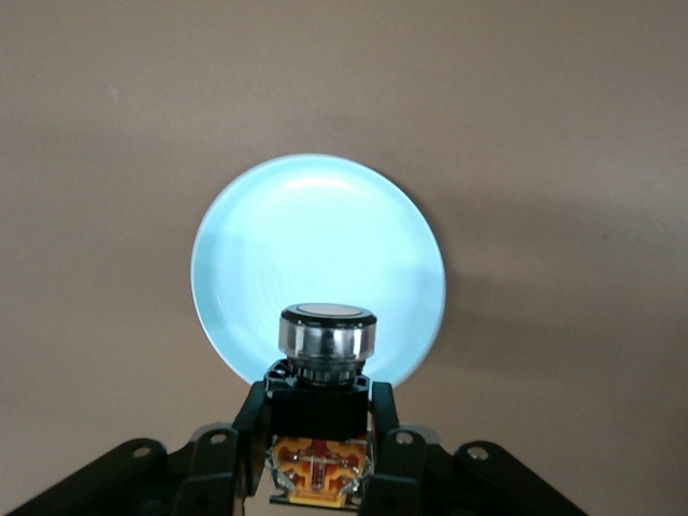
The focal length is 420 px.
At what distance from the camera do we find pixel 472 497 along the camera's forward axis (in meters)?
0.102

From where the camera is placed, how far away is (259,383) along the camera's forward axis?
15.7cm

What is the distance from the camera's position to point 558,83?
10.50 inches

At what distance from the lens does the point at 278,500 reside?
0.141 meters

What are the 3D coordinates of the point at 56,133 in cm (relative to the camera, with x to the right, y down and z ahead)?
(-22.8, -10.1, 32.4)

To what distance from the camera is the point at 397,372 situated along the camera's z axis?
30.6cm

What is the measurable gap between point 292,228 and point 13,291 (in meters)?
0.261

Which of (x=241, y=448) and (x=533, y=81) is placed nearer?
(x=241, y=448)

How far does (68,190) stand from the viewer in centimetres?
33.2

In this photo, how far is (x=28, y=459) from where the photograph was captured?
1.286 feet

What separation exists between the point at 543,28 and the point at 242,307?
0.283 metres

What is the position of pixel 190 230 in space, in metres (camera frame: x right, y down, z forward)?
(-0.122, -0.025, 0.324)

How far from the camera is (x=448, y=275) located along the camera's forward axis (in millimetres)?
301

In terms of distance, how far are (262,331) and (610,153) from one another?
0.901ft

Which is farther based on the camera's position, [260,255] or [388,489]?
[260,255]

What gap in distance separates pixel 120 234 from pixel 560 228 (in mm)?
332

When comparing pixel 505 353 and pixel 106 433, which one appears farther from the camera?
pixel 106 433

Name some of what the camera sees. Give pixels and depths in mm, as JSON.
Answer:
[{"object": "blue plate", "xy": [269, 247], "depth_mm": 310}, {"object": "orange switch", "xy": [327, 371], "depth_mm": 142}]
